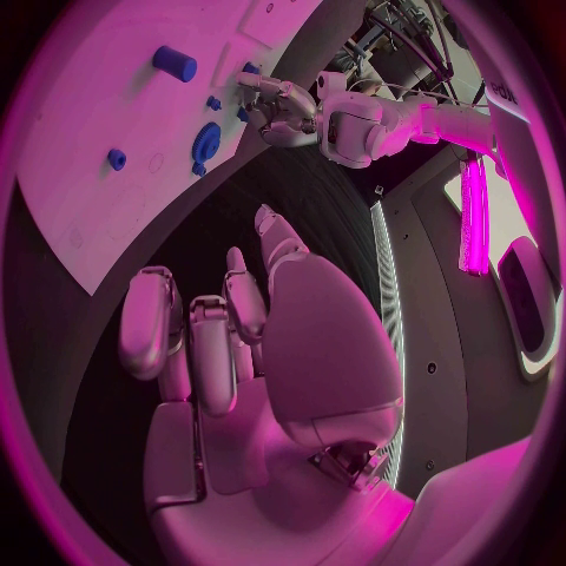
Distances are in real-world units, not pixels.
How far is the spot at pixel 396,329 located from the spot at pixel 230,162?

My estimate is 158 centimeters.

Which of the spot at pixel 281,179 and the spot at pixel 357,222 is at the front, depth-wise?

The spot at pixel 281,179 is closer to the camera.

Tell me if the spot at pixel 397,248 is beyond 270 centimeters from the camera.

no

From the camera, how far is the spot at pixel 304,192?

About 120 centimeters from the camera.

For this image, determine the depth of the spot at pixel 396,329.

Roughly 119 centimeters.

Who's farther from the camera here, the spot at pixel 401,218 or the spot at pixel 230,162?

I think the spot at pixel 401,218.

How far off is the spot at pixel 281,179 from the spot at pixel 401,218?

About 201 centimeters.

